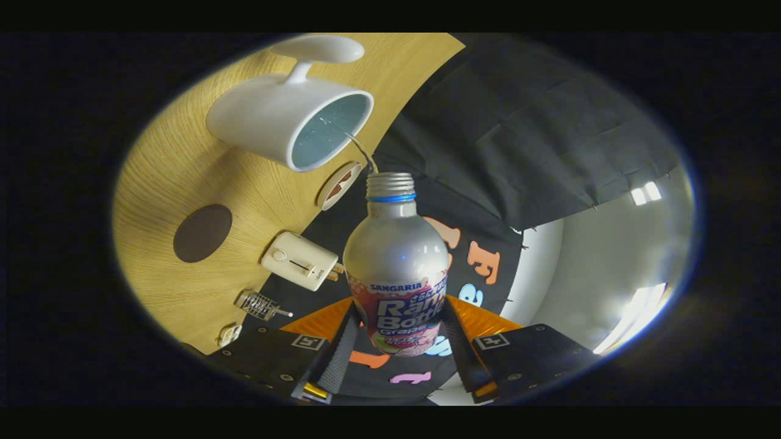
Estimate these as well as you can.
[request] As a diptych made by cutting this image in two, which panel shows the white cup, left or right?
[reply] Left
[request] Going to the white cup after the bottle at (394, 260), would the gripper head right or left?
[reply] Left
